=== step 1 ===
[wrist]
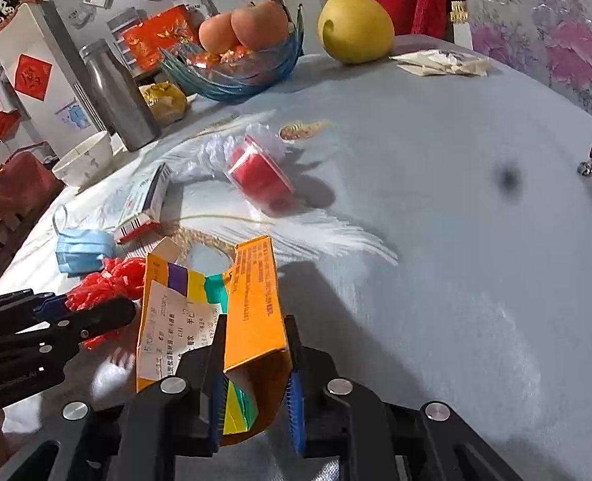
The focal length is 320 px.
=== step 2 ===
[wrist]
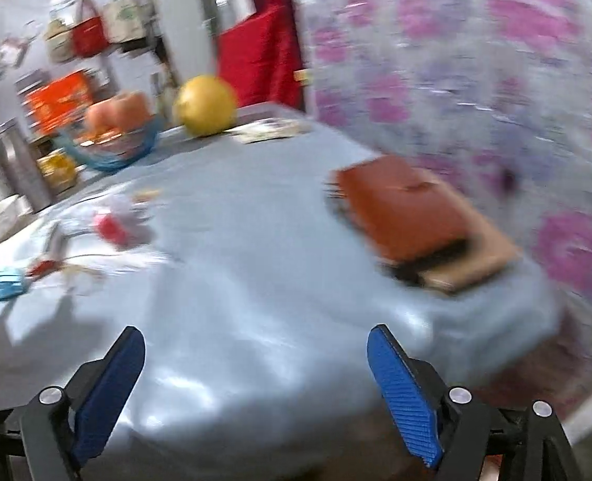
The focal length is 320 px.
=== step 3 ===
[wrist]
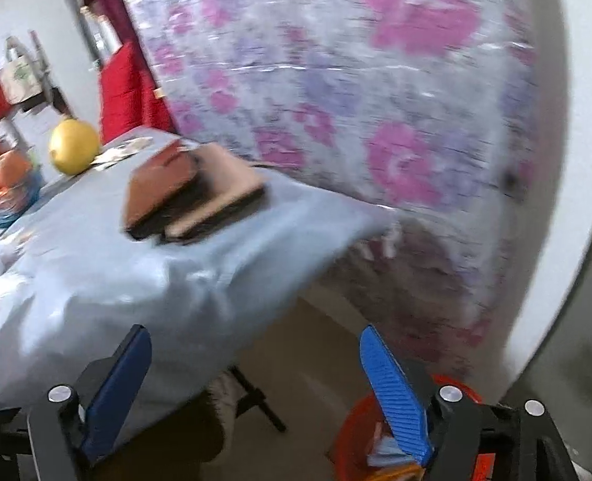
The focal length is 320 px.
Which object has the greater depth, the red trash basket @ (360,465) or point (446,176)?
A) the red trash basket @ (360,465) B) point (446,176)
A

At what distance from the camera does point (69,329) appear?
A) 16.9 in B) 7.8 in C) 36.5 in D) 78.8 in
B

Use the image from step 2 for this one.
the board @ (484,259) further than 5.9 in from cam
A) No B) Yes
B

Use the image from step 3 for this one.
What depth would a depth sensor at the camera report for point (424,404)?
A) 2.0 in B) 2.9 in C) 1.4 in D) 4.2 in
B

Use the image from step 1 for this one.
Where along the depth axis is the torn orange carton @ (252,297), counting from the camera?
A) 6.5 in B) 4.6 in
B

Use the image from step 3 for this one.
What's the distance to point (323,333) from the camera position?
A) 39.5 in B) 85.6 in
A

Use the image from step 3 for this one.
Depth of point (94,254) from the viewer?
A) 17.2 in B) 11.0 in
B

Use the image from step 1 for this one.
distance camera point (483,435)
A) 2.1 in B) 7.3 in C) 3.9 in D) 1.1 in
C

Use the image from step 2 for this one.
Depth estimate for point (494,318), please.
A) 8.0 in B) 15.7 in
A

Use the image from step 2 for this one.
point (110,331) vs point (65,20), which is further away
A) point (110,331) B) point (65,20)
B

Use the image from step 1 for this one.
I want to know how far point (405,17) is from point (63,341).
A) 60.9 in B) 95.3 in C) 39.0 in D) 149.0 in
C

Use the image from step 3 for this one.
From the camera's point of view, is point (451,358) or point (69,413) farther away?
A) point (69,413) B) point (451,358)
B

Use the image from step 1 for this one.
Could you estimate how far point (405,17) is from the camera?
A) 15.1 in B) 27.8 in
B

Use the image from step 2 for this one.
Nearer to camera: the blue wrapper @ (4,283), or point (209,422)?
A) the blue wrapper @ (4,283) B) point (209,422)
B

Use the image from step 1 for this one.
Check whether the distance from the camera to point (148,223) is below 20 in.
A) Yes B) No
A

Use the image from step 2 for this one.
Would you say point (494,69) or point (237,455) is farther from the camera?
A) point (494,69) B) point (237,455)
A

